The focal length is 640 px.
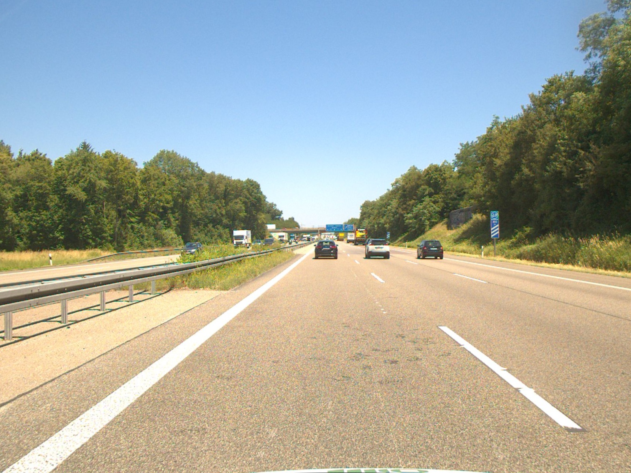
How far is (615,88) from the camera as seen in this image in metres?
46.5

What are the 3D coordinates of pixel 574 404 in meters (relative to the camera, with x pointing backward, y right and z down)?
(-5.86, 2.42, 1.50)

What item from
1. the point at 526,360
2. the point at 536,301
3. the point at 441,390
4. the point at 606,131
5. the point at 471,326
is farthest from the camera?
the point at 606,131

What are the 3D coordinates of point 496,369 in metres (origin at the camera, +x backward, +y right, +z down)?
(-7.32, 2.10, 1.47)

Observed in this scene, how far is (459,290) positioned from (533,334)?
854 cm

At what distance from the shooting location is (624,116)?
39162mm

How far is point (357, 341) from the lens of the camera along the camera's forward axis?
9.49 m

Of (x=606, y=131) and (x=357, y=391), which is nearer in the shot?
(x=357, y=391)

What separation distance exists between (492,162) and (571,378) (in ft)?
235

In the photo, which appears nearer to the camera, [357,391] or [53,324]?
[357,391]

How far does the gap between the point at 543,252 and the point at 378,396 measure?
39529 millimetres

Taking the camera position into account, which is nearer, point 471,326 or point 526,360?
point 526,360

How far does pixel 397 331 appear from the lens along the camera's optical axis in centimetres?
1056

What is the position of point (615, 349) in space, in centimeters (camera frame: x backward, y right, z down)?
(-879, 423, 152)

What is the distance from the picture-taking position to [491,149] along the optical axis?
75542 mm

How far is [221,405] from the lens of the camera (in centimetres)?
591

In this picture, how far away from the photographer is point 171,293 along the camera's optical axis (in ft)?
58.4

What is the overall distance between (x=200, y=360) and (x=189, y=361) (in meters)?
0.16

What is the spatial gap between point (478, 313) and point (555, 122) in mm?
51644

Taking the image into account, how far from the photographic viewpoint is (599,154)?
41.0 meters

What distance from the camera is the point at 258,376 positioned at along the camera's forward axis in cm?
715

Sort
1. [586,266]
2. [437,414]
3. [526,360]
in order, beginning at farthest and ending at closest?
[586,266] > [526,360] > [437,414]

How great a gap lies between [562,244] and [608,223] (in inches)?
124
